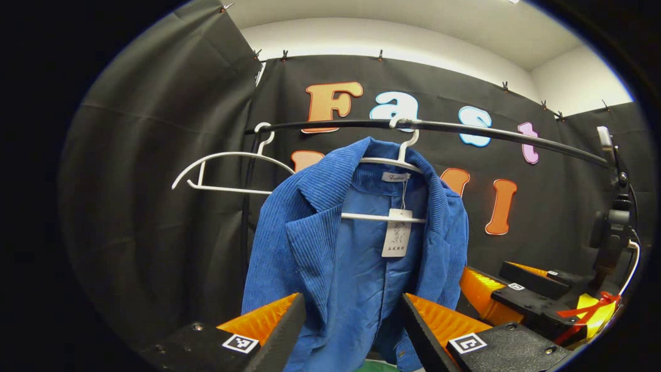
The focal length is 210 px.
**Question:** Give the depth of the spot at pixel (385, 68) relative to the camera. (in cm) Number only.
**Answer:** 85.1

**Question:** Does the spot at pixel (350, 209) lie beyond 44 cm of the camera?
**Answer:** No

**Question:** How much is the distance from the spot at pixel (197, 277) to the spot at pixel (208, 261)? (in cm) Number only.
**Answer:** 10.4

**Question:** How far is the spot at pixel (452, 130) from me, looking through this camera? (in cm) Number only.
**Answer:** 26.5

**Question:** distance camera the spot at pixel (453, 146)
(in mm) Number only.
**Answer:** 738

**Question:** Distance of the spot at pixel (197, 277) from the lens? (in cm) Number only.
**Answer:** 63.4

